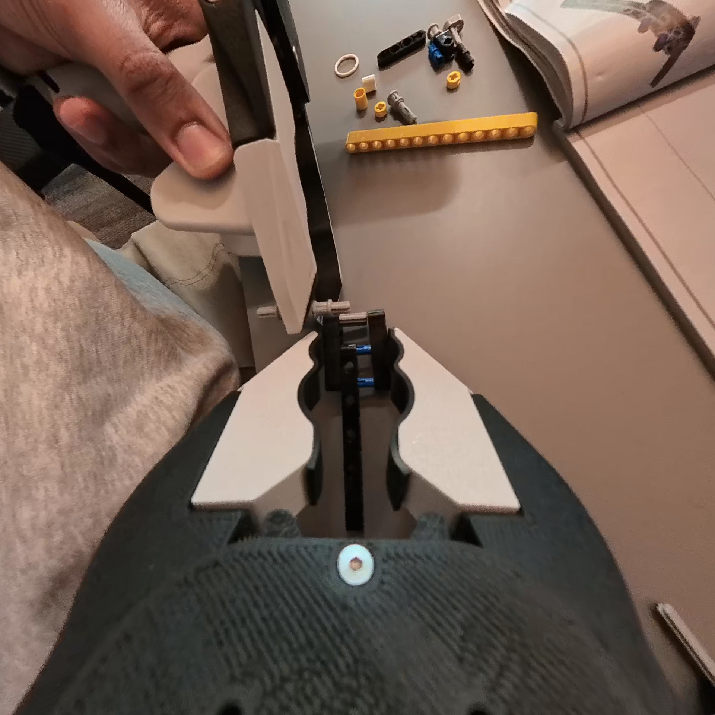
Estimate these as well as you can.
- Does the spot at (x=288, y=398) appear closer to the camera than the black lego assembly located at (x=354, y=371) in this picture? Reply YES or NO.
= YES.
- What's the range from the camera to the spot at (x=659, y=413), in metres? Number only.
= 0.122
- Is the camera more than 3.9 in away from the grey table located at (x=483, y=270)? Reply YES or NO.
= YES.
